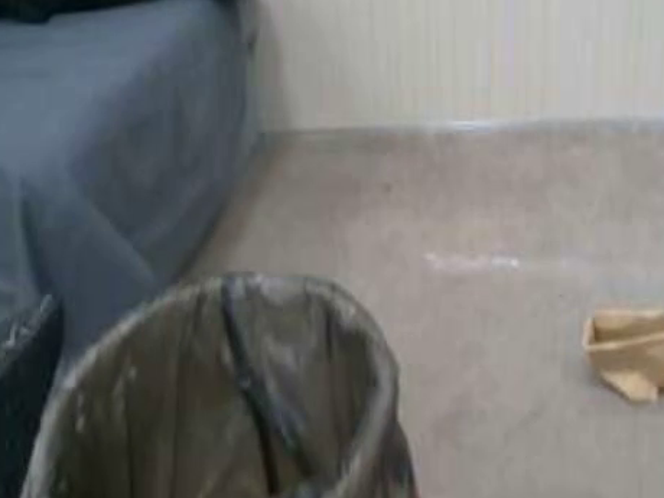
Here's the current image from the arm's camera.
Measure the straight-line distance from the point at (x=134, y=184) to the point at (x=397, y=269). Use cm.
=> 40.5 centimetres
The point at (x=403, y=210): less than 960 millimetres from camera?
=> Nope
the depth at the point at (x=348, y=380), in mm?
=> 525 millimetres
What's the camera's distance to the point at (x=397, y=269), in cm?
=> 108.7 centimetres
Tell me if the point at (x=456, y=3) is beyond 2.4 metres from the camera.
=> Nope
